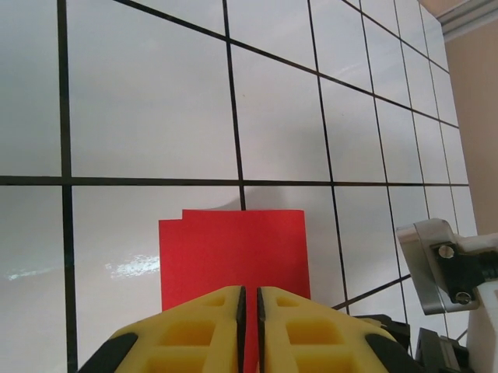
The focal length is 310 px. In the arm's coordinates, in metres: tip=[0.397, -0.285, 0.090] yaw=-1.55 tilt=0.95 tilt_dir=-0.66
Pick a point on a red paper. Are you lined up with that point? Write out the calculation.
Red paper: pixel (213, 250)
Spot straight below the gripper: (146, 284)
Offset right in the image ≈ 0.039 m
Offset up in the image ≈ 0.017 m
Image right, in the arm's axes = (cos(yaw), sin(yaw)) = (cos(-1.55), sin(-1.55)) = (0.021, -1.000)
Image up, in the arm's axes = (-sin(yaw), cos(yaw)) = (1.000, 0.021)
Move = offset right · image right + offset up · image up = 0.039 · (0.021, -1.000) + 0.017 · (1.000, 0.021) = (0.018, -0.039) m
Target = tip + move = (0.397, -0.285) + (0.018, -0.039) = (0.415, -0.324) m
Length of the move = √(0.018² + (-0.039)²) = 0.043 m
Lined up (within 0.02 m)? 0.043 ≥ 0.02, so no
